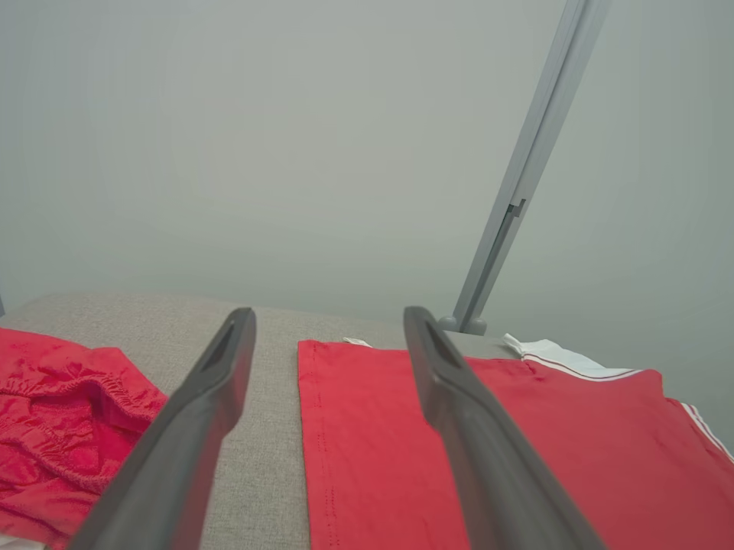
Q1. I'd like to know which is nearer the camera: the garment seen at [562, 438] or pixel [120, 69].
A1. the garment seen at [562, 438]

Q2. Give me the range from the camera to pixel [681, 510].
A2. 0.305 m

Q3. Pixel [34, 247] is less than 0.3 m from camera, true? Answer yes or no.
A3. no

